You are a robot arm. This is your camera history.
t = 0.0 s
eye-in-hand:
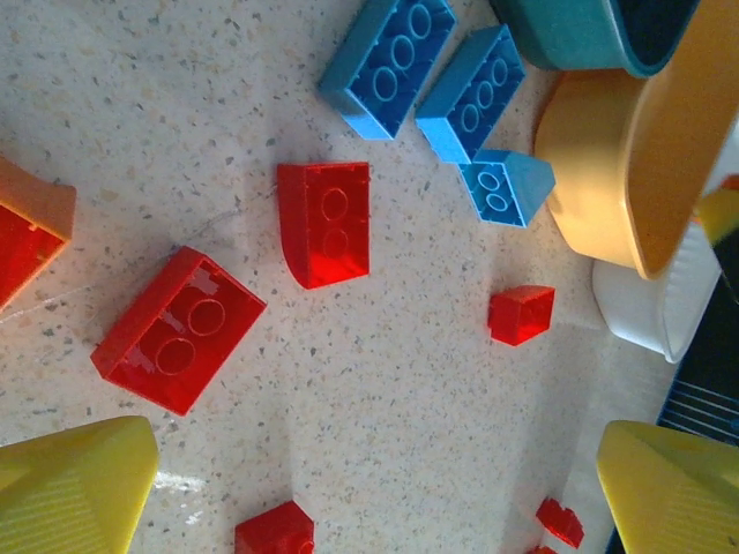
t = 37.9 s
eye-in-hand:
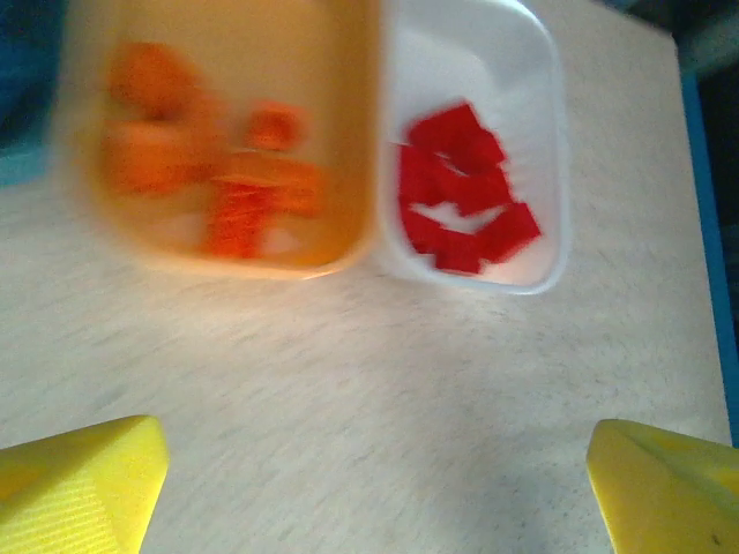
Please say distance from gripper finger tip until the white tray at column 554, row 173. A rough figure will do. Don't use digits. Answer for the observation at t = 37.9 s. thirty-three centimetres
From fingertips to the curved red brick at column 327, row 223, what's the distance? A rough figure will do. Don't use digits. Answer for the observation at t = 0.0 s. ten centimetres
